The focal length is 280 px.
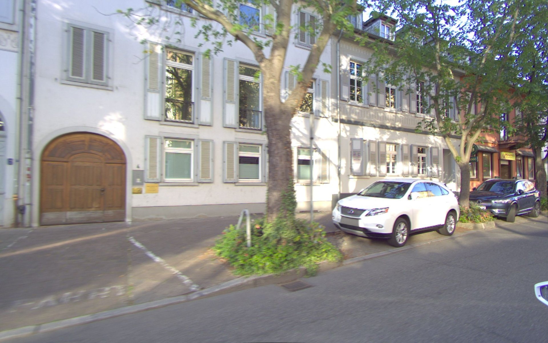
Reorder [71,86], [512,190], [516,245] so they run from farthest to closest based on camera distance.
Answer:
[512,190] > [71,86] > [516,245]

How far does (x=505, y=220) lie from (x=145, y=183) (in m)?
14.2

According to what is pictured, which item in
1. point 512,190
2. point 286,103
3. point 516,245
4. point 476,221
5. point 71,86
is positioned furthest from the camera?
point 512,190

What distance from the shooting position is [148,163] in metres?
9.52

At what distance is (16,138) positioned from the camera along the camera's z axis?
25.9ft

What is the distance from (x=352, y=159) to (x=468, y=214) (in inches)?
207

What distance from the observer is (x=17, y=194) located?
26.0 feet

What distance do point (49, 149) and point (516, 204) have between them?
18.0 m

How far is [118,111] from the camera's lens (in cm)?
918

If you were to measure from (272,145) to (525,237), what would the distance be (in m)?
7.59

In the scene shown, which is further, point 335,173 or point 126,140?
point 335,173

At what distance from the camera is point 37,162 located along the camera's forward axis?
27.0 feet

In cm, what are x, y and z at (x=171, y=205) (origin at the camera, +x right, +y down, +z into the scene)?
(-367, 109, 990)

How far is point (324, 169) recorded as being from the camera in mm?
13139

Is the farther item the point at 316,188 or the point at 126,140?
the point at 316,188

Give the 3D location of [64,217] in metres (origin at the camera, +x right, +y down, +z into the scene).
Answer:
(-6.46, 1.30, 8.60)

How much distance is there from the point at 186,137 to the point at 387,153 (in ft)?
35.4

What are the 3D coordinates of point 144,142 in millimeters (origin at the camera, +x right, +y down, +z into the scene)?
(-4431, -999, 9474)

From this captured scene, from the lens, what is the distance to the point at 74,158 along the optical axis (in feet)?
28.7

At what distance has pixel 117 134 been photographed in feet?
30.0

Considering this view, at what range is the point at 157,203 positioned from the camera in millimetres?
9699

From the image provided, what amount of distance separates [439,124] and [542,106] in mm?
10568

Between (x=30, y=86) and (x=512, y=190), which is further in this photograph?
(x=512, y=190)
